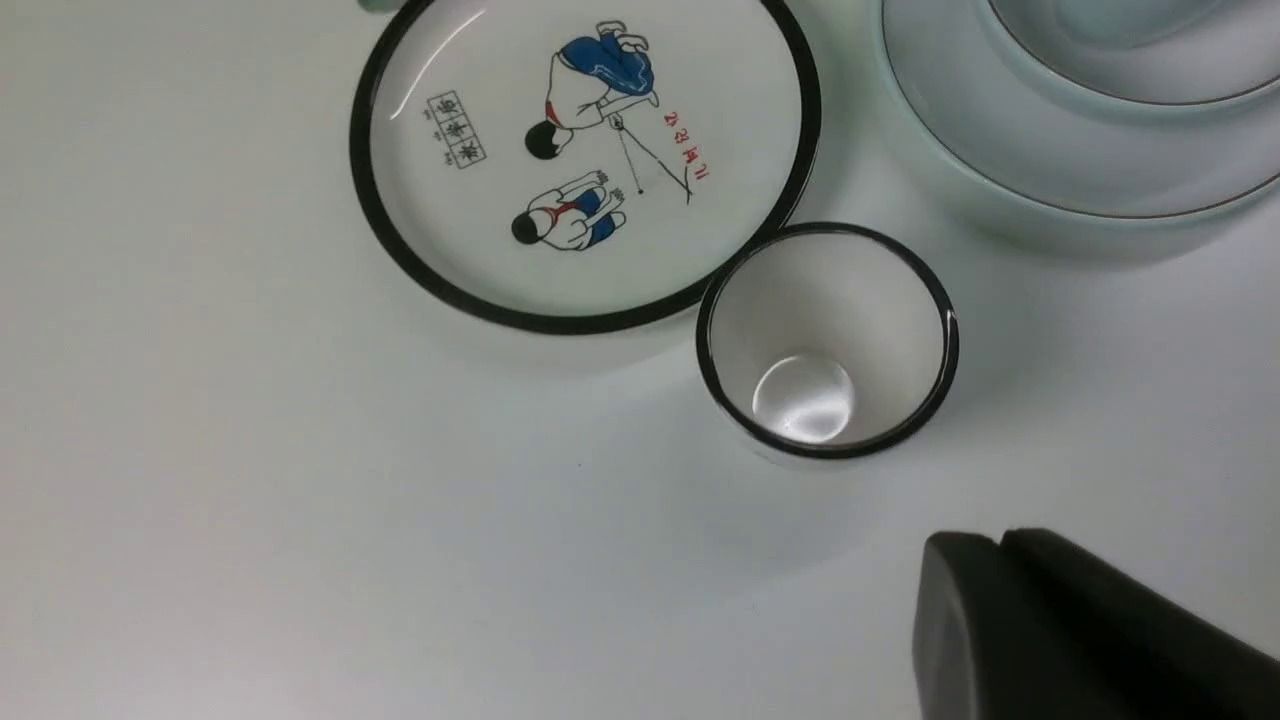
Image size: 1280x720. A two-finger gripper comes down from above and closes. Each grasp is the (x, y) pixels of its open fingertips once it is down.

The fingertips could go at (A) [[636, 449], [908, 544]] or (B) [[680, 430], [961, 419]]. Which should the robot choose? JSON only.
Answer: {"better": "B", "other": "slips"}

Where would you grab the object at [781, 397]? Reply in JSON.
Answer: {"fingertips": [[687, 335], [940, 421]]}

